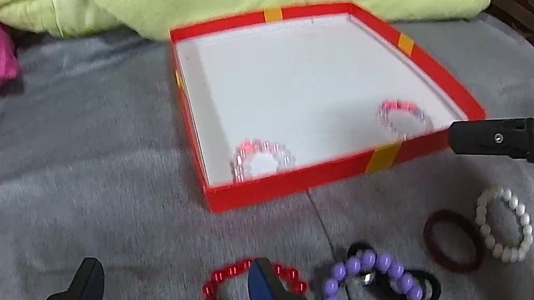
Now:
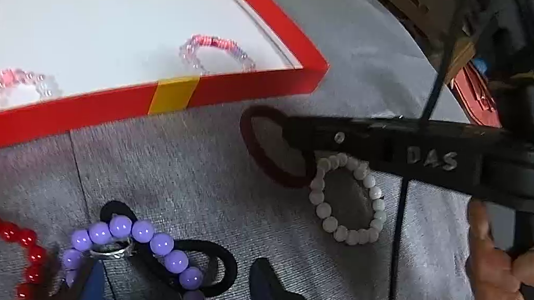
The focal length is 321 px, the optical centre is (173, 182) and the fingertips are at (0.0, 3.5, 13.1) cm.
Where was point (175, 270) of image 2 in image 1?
[403, 289]
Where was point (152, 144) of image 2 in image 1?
[372, 197]
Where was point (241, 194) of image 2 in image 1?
[436, 230]
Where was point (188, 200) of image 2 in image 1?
[403, 238]
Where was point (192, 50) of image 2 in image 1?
[385, 115]
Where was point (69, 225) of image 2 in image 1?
[319, 263]
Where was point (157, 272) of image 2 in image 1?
[389, 292]
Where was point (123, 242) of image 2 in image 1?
[366, 272]
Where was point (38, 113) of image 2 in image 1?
[287, 177]
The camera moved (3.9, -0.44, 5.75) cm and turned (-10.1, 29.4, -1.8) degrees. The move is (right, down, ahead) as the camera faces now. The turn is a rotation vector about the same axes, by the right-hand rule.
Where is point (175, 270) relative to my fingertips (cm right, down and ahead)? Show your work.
Match in image 1: (403, 289)
Lens distortion: too large to triangulate
Depth by eye ≈ 12.4 cm
Right of the camera = (x − centre x) × depth / focal length = (175 − 173) × 12.4 / 321 = 0.1 cm
Down from the camera = (y − centre y) × depth / focal length = (270 − 182) × 12.4 / 321 = 3.4 cm
Offset = (right, down, depth) − fingertips = (0.1, 3.4, 12.4) − (0.0, 3.5, 13.1) = (0.1, -0.1, -0.7) cm
Would closing now pinch that exact spot? yes
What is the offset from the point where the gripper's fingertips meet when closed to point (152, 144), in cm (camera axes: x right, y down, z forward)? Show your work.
Match in image 1: (372, 197)
Lens distortion: too large to triangulate
Depth by eye ≈ 18.1 cm
Right of the camera = (x − centre x) × depth / focal length = (152 − 173) × 18.1 / 321 = -1.2 cm
Down from the camera = (y − centre y) × depth / focal length = (144 − 182) × 18.1 / 321 = -2.1 cm
Offset = (right, down, depth) − fingertips = (-1.2, -2.1, 18.1) − (0.0, 3.5, 13.1) = (-1.2, -5.6, 5.0) cm
Would closing now pinch that exact spot? no
